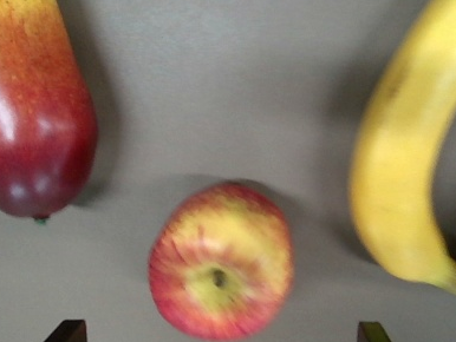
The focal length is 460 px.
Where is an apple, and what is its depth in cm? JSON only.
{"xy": [221, 262], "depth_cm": 20.7}
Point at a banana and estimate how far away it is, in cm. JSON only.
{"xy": [440, 98], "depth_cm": 20.5}
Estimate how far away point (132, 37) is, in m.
0.247
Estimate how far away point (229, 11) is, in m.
0.239
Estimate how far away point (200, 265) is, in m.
0.209
